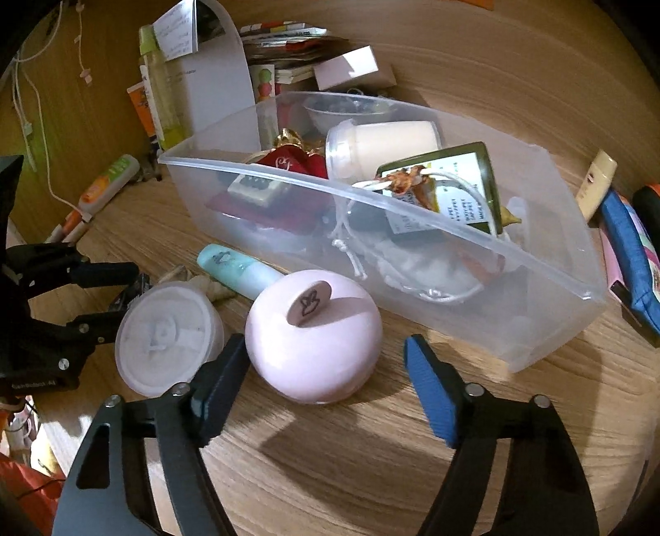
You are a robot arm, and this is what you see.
- Looking at the round pink case, how wide is it? In millimetres, please. A rough figure will do.
- 58 mm
